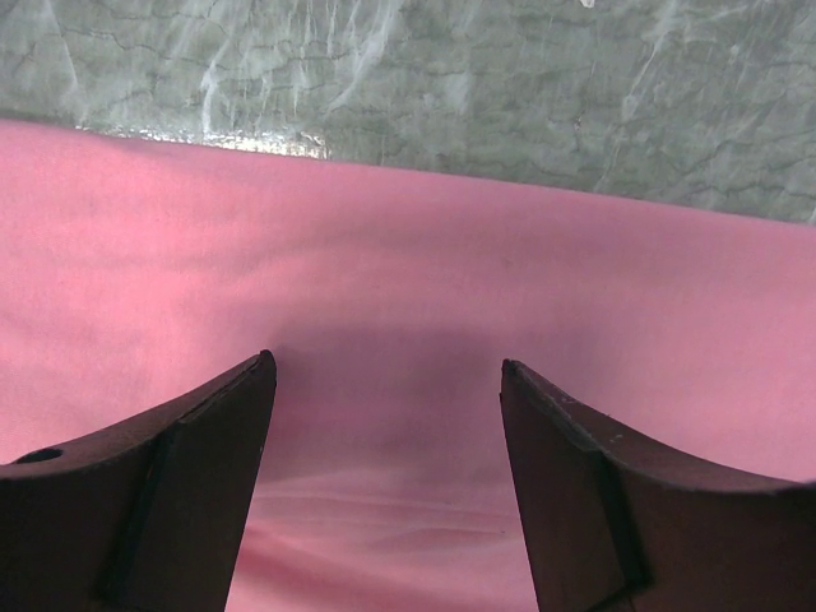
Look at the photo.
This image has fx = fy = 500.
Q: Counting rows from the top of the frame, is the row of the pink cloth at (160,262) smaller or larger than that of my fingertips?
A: Smaller.
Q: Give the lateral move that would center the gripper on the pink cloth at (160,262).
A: Left 67 mm.
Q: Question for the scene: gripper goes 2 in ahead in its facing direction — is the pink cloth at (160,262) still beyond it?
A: No.
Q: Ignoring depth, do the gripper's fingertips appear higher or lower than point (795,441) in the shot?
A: Higher.
